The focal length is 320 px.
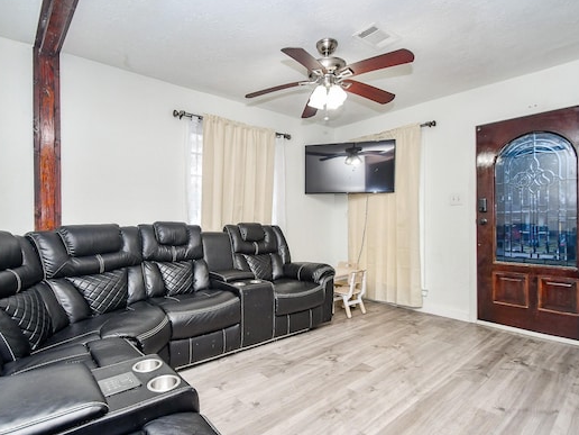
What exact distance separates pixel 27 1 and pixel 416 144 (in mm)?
3960

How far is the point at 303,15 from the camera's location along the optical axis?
222cm

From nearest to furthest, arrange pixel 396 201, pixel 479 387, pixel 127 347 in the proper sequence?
pixel 127 347
pixel 479 387
pixel 396 201

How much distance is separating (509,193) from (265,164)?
9.07 ft

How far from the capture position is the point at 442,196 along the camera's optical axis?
3.95 m

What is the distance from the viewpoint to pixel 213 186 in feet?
12.0

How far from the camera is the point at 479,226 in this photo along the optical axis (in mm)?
3648

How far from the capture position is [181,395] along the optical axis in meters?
1.10

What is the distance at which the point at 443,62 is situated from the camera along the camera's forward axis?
300 centimetres

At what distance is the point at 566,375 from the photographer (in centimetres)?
247

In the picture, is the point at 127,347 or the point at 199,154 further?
the point at 199,154

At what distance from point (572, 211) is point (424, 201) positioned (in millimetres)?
1378

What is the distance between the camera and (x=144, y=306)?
2.46m

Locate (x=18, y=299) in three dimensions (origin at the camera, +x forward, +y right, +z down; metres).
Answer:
(1.76, -1.60, 0.48)

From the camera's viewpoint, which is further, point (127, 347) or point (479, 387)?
point (479, 387)

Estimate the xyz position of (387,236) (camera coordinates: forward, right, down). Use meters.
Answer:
(4.33, 1.30, 0.26)

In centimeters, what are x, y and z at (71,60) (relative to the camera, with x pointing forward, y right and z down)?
(271, -197, -141)

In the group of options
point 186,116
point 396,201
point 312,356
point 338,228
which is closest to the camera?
point 312,356

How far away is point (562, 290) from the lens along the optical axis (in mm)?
3148

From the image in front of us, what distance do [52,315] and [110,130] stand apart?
180 centimetres

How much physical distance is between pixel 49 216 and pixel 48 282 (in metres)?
0.74

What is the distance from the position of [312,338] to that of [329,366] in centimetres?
61

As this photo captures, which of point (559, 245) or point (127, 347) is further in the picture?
point (559, 245)
